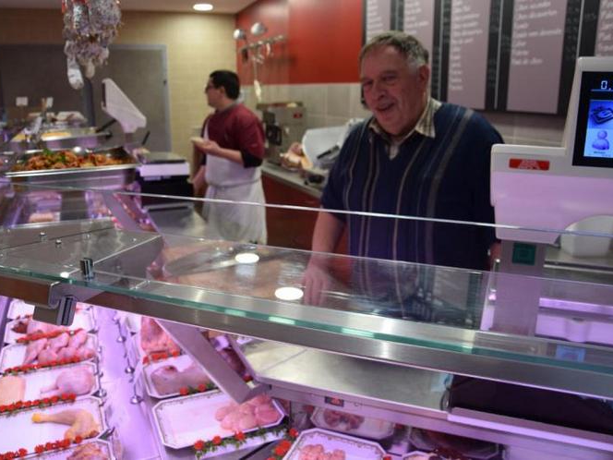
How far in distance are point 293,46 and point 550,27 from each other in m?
4.04

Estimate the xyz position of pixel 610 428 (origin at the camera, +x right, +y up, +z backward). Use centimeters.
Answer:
(65, -42, -116)

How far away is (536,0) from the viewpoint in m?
3.07

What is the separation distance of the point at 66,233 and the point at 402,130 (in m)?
1.33

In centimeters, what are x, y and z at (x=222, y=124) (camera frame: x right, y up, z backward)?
(-70, 89, -454)

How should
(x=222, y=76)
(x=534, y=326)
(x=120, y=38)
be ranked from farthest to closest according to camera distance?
(x=120, y=38)
(x=222, y=76)
(x=534, y=326)

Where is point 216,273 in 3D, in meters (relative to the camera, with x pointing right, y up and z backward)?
(-0.22, -0.11, -1.32)

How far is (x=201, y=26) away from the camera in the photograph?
369 inches

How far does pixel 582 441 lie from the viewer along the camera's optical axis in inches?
46.2

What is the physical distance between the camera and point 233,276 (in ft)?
4.23

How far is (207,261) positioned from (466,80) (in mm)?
2884

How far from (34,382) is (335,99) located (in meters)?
4.23

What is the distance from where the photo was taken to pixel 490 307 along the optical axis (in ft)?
3.61

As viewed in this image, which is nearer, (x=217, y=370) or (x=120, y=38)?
(x=217, y=370)

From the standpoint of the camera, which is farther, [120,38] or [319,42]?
[120,38]

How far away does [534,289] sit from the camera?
1.19 m

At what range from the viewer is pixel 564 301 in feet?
3.67

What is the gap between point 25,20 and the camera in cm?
854

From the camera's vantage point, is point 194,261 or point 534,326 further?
point 194,261

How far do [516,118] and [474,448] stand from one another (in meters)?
2.43

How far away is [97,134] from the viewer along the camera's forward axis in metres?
5.51

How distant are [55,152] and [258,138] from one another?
61.8 inches

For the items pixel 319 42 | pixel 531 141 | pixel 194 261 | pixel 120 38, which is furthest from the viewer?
pixel 120 38
